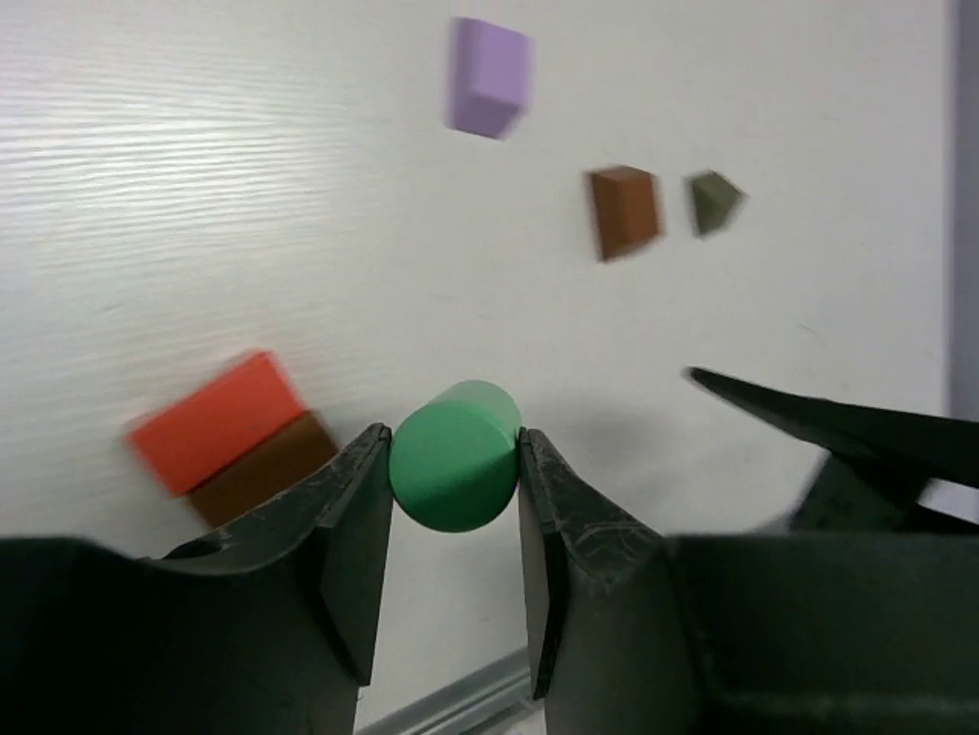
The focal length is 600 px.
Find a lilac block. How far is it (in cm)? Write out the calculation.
Location: (491, 77)
Opposite edges: (454, 76), (529, 80)
Size in the image = √((529 - 454)² + (80 - 76)²) = 75 px
Actual size ≈ 3.6 cm
Distance from the camera = focal length · actual size / size in the image = 600 · 3.6 / 75 = 28.8 cm
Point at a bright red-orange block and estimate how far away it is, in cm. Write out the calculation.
Location: (191, 440)
Opposite edges: (150, 467), (285, 377)
Size in the image = √((285 - 150)² + (467 - 377)²) = 162 px
Actual size ≈ 5.8 cm
Distance from the camera = focal length · actual size / size in the image = 600 · 5.8 / 162 = 21.5 cm
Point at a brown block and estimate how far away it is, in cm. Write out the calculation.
Location: (286, 458)
Opposite edges: (203, 515), (325, 431)
Size in the image = √((325 - 203)² + (515 - 431)²) = 148 px
Actual size ≈ 5.6 cm
Distance from the camera = focal length · actual size / size in the image = 600 · 5.6 / 148 = 22.7 cm
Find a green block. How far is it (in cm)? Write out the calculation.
Location: (715, 198)
Opposite edges: (713, 172), (722, 226)
Size in the image = √((722 - 713)² + (226 - 172)²) = 55 px
Actual size ≈ 3.6 cm
Distance from the camera = focal length · actual size / size in the image = 600 · 3.6 / 55 = 39.3 cm
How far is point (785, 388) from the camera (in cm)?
46.0
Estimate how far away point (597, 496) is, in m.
0.097
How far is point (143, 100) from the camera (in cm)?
22.9
